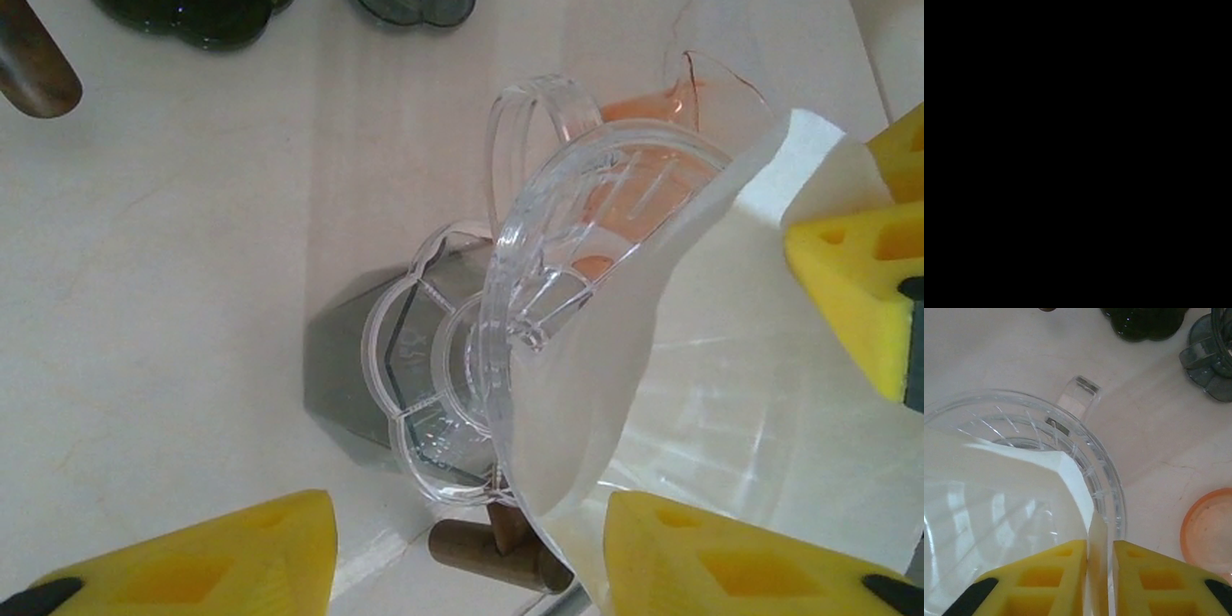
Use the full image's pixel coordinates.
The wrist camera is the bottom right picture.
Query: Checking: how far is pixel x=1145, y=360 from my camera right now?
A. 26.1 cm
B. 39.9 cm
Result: A
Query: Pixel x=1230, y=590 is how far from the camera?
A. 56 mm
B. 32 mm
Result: A
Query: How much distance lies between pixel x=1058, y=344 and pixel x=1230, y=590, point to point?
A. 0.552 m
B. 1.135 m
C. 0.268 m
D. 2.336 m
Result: C
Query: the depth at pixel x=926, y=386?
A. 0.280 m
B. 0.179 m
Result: A
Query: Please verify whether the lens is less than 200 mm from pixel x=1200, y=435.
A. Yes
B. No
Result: B
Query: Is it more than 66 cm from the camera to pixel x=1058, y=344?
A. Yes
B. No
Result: B
